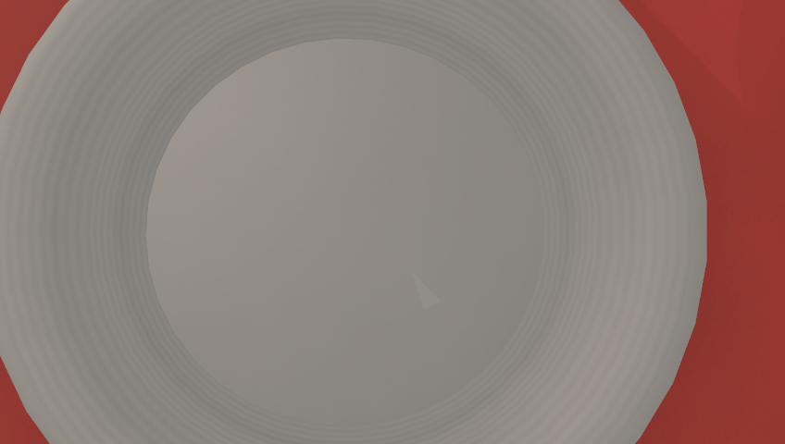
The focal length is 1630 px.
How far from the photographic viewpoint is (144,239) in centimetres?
36.8

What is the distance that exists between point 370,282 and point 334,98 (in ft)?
0.144

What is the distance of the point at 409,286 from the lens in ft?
1.201

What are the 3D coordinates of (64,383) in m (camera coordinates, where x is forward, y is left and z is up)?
(0.351, 0.071, -0.035)

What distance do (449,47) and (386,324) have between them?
66mm

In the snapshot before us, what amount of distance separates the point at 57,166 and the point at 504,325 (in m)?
0.106

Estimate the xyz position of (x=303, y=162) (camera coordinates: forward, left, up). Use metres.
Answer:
(0.372, 0.020, 0.014)

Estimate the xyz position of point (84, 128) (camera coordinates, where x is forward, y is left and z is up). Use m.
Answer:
(0.366, 0.069, 0.021)

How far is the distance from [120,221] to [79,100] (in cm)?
2.9

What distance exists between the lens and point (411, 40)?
0.378m

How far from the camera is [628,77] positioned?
367mm

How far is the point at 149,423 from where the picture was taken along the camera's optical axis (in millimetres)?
352

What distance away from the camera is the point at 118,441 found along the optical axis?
0.349 metres

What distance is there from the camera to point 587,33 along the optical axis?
370mm

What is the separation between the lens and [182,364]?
36.1cm

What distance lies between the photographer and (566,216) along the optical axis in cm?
36.7

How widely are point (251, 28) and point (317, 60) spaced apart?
1.7cm

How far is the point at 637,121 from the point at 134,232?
116 millimetres
